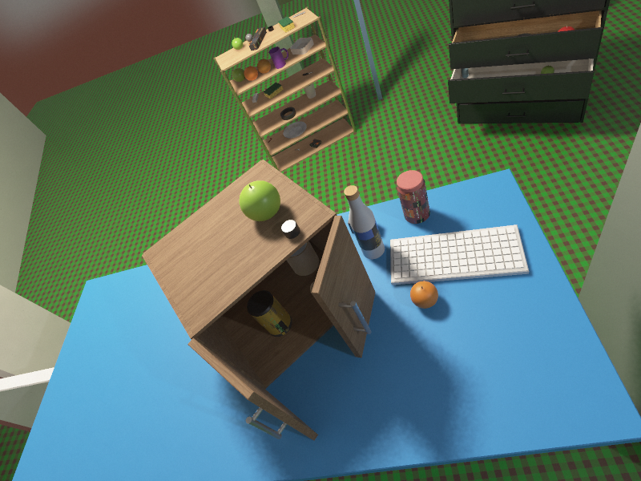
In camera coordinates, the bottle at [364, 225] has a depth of 0.923 meters.
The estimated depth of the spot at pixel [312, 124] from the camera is 2.752 meters.
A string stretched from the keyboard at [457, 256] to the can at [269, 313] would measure 0.460 meters.
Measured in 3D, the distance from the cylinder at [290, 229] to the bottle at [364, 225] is 0.246 meters.
